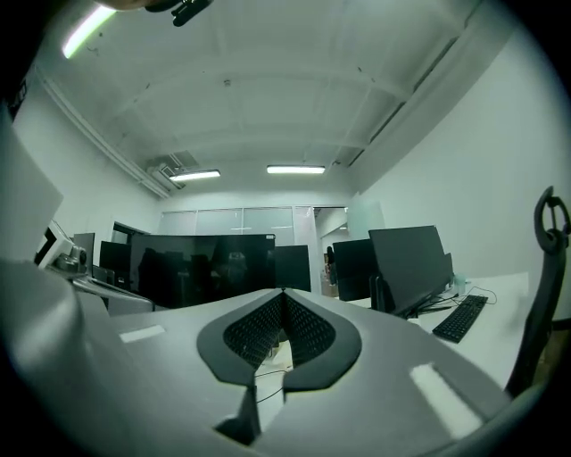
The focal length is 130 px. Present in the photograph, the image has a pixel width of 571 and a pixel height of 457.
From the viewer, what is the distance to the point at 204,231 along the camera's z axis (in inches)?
109.48

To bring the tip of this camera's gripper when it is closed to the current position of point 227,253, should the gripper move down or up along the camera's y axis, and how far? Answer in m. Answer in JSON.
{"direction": "down", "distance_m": 0.037}

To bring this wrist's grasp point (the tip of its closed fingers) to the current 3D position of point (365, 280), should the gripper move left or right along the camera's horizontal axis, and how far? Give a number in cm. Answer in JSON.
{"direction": "right", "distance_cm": 47.3}

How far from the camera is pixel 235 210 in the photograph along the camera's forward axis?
2.98 m

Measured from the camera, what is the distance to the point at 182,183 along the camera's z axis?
2.96 meters

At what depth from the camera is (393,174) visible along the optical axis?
1.95 metres

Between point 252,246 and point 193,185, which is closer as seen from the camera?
point 252,246

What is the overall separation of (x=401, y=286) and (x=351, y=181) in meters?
3.57

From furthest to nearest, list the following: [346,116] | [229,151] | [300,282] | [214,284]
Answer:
[229,151], [346,116], [300,282], [214,284]

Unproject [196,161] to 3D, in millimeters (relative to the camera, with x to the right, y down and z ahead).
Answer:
(-2342, -1631, 2909)

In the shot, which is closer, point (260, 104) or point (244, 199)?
point (260, 104)

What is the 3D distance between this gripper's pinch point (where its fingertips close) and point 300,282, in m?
0.69

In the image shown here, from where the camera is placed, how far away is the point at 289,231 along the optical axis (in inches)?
115.28

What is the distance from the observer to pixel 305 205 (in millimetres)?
3112

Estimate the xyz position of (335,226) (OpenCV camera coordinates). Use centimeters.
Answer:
(116.8, 5.4, 318.0)

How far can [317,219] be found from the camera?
10.413ft

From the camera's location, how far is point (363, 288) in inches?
27.12

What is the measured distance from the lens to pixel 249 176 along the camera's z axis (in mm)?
3196

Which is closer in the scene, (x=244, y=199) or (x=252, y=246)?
(x=252, y=246)

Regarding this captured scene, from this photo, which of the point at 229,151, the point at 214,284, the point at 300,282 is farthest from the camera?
the point at 229,151

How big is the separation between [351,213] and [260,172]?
2.40 meters

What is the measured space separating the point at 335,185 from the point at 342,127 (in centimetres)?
143.1

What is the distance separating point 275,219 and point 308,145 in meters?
1.80

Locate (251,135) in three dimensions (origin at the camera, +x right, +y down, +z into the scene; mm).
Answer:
(-700, -1725, 2286)

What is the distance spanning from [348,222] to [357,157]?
5.666ft

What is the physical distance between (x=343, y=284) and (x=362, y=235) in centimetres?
207.5

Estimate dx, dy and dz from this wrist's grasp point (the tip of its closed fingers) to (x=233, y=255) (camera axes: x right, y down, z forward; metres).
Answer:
(-0.160, 0.045, 0.287)
